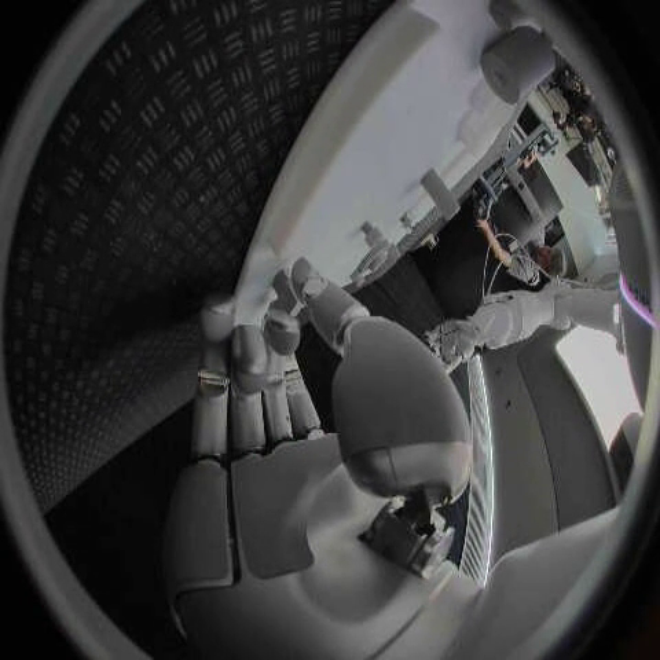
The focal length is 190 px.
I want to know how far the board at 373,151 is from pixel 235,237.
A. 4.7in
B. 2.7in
B.
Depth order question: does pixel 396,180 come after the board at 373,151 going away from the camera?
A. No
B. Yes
B.
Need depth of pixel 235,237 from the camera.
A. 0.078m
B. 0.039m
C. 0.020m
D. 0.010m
A.
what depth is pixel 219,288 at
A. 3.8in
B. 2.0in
A.
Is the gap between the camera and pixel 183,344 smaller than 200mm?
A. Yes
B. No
A.
